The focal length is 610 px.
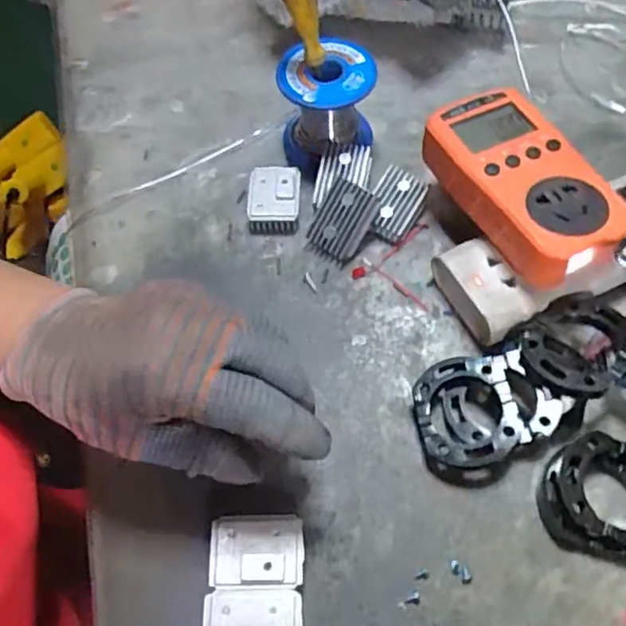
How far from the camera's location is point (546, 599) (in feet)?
0.959

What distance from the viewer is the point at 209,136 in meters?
0.446

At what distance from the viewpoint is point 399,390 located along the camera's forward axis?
1.142 ft

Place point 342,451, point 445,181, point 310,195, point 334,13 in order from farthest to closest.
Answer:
1. point 334,13
2. point 310,195
3. point 445,181
4. point 342,451

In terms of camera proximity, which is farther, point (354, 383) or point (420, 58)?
point (420, 58)

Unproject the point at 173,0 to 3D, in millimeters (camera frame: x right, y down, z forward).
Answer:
(-120, -268, 523)

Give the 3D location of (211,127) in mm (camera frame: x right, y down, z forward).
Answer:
(-76, -138, 453)

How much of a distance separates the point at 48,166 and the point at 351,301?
2.067 feet

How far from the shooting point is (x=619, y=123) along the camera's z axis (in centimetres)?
43.9

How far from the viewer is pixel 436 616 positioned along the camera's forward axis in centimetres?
29.0

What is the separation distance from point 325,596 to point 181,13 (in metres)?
0.463

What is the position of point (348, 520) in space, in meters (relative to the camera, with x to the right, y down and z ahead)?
(0.018, 0.107, 0.313)

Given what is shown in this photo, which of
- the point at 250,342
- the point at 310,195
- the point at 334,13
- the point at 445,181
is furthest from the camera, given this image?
the point at 334,13

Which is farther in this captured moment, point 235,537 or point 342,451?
point 342,451

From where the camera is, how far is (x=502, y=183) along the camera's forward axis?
1.122 feet

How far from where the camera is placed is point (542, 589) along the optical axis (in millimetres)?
294

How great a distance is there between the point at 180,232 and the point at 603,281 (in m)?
0.265

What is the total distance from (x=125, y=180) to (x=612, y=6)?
402mm

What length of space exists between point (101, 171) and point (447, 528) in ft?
1.077

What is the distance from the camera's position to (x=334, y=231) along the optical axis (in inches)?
15.18

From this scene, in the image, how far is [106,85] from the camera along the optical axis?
1.542 ft

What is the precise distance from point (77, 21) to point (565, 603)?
1.818ft
